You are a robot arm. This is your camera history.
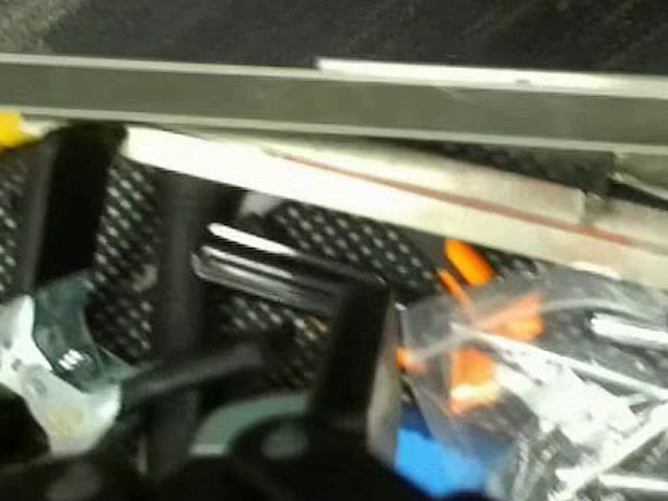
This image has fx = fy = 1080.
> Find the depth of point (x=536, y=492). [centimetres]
36.4
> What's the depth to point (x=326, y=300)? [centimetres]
39.1
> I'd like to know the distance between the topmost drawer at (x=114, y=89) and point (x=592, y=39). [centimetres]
89.4
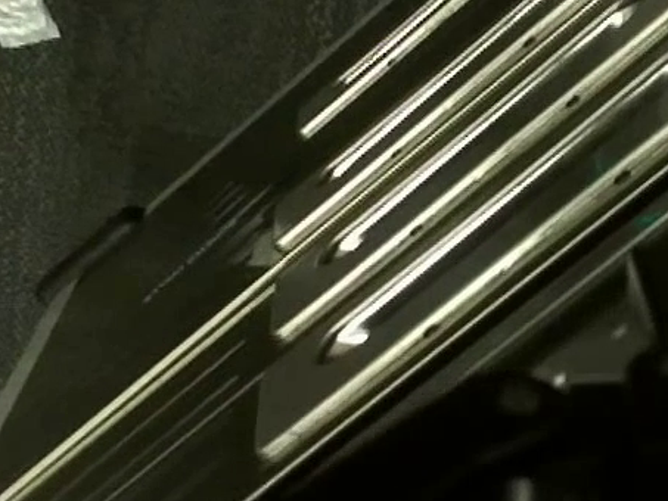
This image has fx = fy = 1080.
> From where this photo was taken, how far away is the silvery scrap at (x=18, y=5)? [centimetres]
102.4
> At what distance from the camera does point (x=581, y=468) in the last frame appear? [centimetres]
11.8
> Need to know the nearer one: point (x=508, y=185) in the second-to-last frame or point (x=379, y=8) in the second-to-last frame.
point (x=508, y=185) in the second-to-last frame
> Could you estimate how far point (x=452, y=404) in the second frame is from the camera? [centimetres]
11.9
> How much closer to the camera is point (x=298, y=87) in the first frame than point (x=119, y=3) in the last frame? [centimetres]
68.3
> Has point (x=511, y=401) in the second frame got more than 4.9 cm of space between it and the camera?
yes
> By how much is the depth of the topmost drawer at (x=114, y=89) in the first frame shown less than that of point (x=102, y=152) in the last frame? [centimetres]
71.8
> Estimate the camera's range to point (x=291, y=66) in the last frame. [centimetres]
104.1
